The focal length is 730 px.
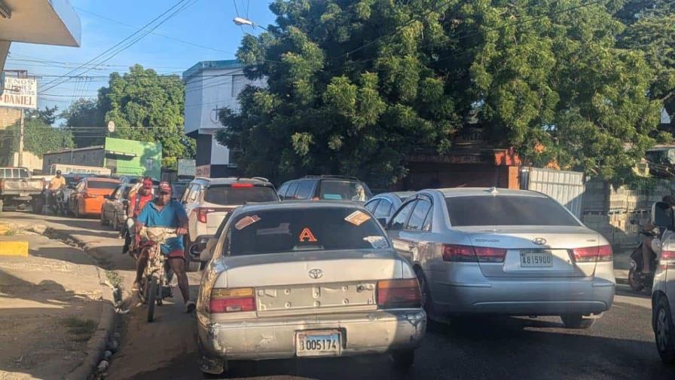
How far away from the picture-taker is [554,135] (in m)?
22.7

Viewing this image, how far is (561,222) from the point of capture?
816 cm

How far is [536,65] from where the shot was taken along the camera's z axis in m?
21.2

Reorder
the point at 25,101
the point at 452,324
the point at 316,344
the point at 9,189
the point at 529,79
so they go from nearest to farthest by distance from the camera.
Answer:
the point at 316,344
the point at 452,324
the point at 529,79
the point at 25,101
the point at 9,189

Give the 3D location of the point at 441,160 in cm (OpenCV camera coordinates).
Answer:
(353, -101, 2466)

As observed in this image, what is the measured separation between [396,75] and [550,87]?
462 centimetres

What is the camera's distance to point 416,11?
919 inches

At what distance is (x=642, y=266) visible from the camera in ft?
42.0

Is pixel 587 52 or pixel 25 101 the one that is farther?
pixel 25 101

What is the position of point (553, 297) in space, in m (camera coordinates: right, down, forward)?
(2.16, 1.07, 7.29)

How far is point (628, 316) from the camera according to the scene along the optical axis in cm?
976

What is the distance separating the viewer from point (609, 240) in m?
20.0

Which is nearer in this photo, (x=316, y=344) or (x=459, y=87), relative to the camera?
(x=316, y=344)

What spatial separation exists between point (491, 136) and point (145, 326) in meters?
15.6

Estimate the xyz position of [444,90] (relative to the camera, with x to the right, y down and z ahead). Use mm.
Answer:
(3383, -3122, 22969)

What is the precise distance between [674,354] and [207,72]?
40002 millimetres

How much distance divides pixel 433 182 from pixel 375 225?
1991 centimetres

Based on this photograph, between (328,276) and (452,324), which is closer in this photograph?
(328,276)

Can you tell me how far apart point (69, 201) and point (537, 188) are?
784 inches

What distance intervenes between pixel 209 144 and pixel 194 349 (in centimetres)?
3880

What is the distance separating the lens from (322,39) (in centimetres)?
2592

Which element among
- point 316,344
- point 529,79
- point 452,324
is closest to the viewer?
point 316,344

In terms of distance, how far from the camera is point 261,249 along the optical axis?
6.34 metres
